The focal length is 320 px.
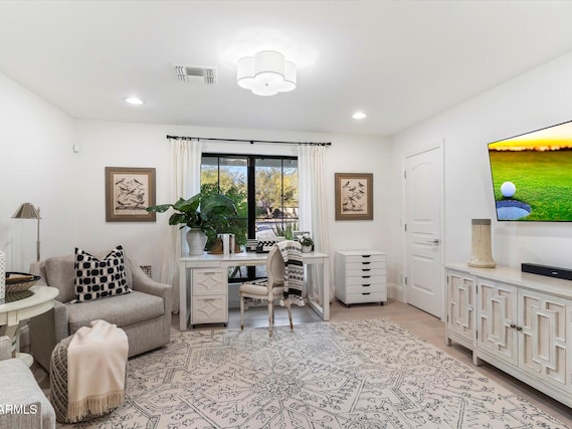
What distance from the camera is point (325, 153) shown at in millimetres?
4749

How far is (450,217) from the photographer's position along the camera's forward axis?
3.69 m

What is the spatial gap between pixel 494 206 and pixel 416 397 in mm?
1971

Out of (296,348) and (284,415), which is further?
(296,348)

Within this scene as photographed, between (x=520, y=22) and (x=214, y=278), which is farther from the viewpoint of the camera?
(x=214, y=278)

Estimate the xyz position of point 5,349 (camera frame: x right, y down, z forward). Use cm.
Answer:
(-152, 73, 171)

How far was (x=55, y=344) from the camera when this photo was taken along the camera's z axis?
2.42m

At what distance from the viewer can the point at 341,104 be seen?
11.7 ft

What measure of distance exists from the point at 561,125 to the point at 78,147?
4.99 metres

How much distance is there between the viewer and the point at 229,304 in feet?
14.9

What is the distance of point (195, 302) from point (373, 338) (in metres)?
1.99

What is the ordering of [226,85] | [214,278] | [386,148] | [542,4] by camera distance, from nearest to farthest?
[542,4], [226,85], [214,278], [386,148]

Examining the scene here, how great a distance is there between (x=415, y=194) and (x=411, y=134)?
2.85ft

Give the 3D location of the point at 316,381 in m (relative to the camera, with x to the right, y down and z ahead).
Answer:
(0.24, 1.30, 2.45)

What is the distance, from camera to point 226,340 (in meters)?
3.29

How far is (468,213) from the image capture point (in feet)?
11.2

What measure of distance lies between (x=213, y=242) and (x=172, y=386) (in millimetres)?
1985

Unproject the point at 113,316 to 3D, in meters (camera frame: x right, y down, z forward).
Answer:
(-1.46, 0.87, 2.66)

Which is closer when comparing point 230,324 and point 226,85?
point 226,85

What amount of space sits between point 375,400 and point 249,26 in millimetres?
2679

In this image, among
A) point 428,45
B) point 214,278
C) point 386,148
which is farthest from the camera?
point 386,148

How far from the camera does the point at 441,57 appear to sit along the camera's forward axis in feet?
8.17

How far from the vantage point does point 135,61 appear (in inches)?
101
